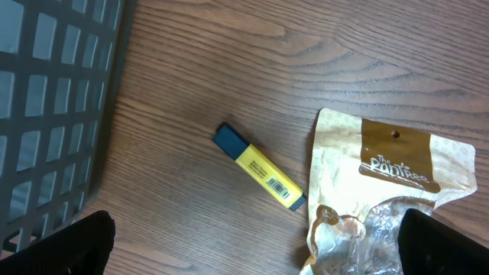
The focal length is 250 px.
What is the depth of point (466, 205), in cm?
25.6
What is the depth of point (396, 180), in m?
0.221
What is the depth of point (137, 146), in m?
0.278
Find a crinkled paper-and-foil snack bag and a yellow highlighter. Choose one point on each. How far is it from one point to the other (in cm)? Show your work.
Crinkled paper-and-foil snack bag: at (390, 168), depth ≈ 22.4 cm
Yellow highlighter: at (234, 145), depth ≈ 25.1 cm
Difference across the image ≈ 14.3 cm
Depth difference = 25.1 − 22.4 = 2.7 cm
Straight-line distance = √(difference across the image² + depth difference²) = √(14.3² + 2.7²) = 14.6 cm
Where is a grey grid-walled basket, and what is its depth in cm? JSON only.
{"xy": [63, 35], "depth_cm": 15.6}
